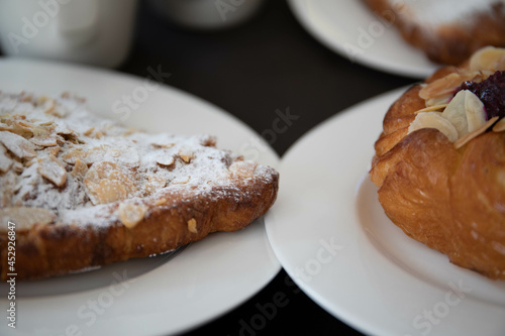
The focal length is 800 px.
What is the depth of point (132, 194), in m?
0.266
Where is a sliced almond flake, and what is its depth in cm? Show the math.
Location: (475, 133)
Endpoints: (455, 147), (497, 117)
Span in pixels = √((497 − 455)² + (147 − 117)²) = 52 px
Actual span ≈ 1.7 cm
Depth = focal length × actual span / span in pixels = 800 × 1.7 / 52 = 26.2 cm
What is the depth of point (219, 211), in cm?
27.0
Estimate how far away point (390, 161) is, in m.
0.273
